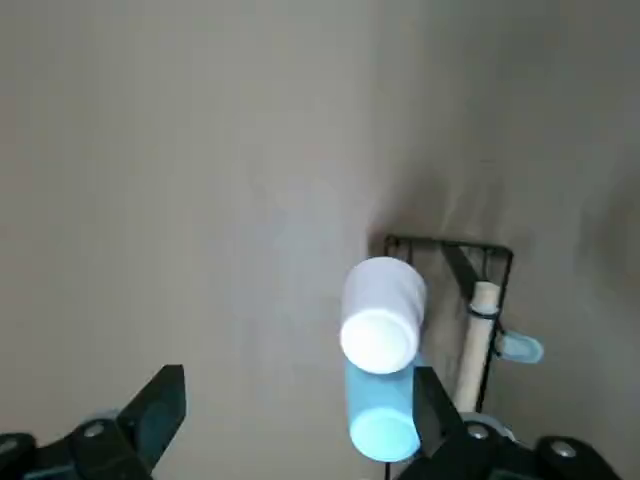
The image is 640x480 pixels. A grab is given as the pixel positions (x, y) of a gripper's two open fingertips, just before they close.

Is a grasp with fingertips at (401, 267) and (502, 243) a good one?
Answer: No

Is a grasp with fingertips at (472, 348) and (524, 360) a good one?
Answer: No

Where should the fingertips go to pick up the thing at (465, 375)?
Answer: [[442, 325], [494, 334]]

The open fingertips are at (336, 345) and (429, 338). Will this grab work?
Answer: Yes

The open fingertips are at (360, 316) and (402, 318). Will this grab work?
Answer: No

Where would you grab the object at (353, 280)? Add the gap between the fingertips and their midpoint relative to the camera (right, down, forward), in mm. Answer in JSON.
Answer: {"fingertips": [[329, 317], [435, 317]], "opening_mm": 82, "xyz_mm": [47, 57, 305]}

